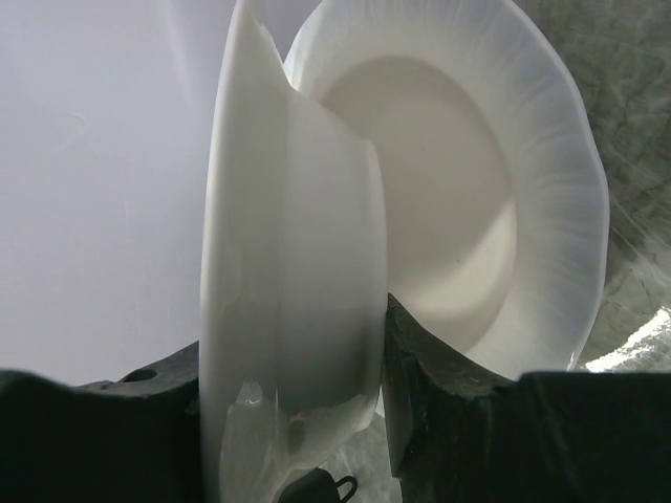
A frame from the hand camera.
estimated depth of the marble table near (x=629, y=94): 137 mm
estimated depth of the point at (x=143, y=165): 259 mm
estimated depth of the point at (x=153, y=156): 259 mm
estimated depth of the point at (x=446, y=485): 61 mm
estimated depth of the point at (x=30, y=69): 195 mm
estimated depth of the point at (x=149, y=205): 283 mm
